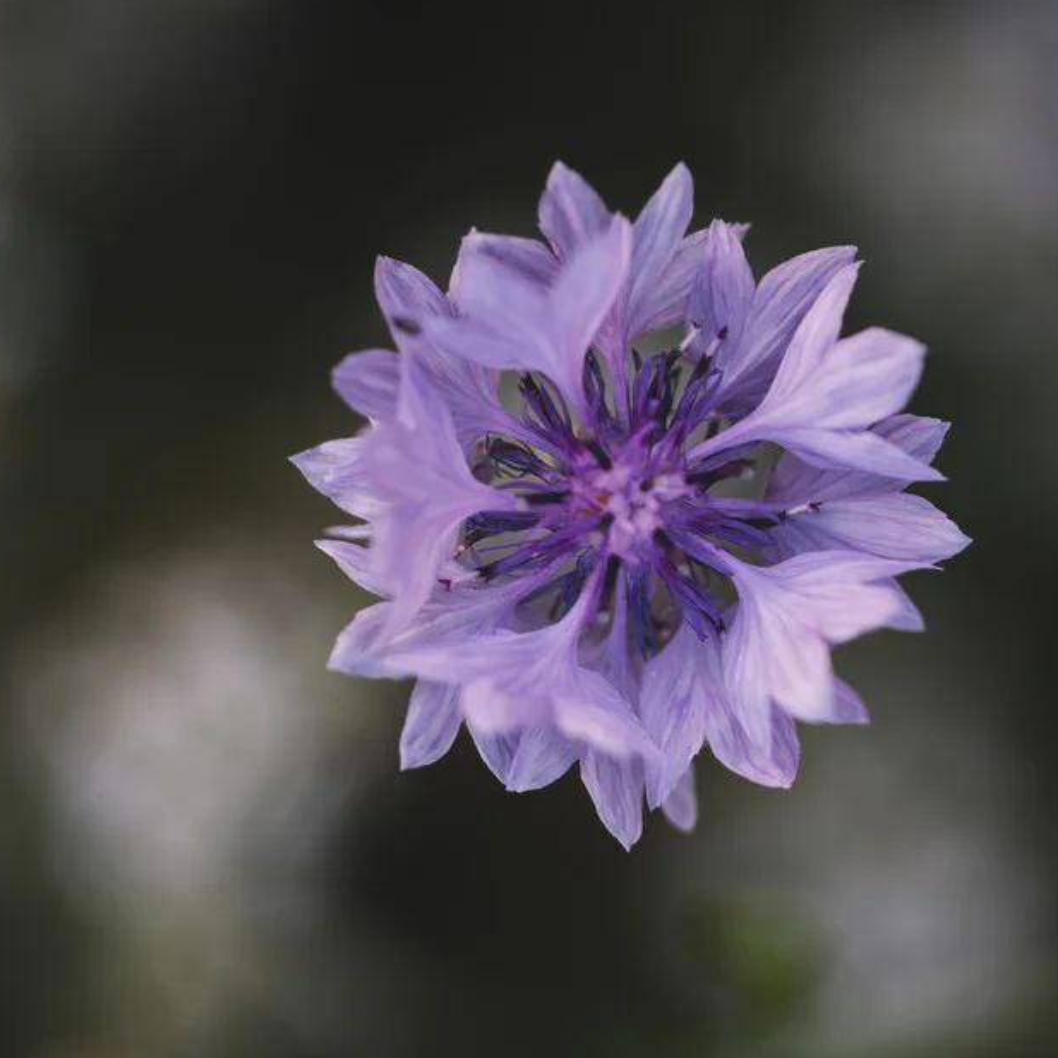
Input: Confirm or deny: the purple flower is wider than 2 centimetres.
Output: Yes.
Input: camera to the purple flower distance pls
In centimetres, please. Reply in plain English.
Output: About 10 centimetres from the camera.
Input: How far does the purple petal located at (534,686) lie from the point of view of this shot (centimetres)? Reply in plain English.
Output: 9 centimetres from the camera.
